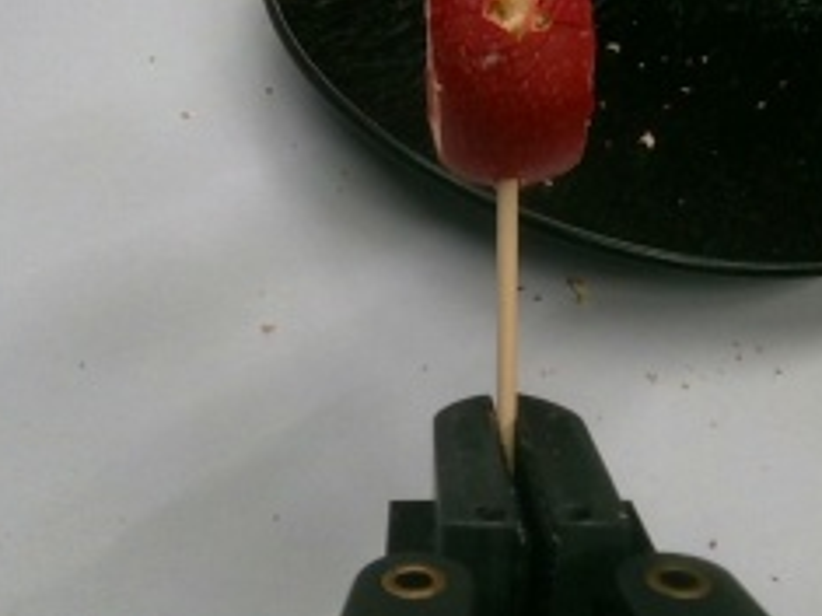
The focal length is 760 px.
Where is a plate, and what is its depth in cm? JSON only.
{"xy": [806, 127], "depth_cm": 20.4}
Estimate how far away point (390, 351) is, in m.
0.162
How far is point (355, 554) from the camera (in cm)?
13.8
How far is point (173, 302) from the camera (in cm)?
16.1
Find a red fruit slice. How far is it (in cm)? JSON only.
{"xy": [512, 43], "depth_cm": 8.2}
